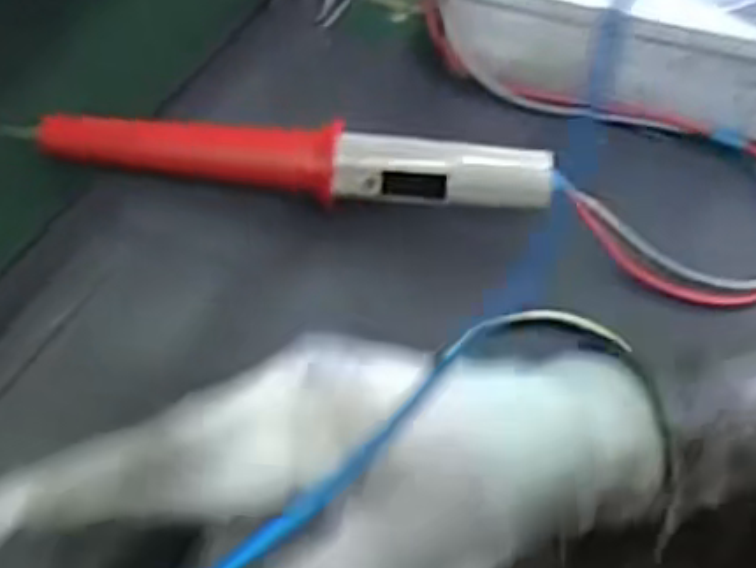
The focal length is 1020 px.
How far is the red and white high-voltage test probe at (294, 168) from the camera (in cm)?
50.4
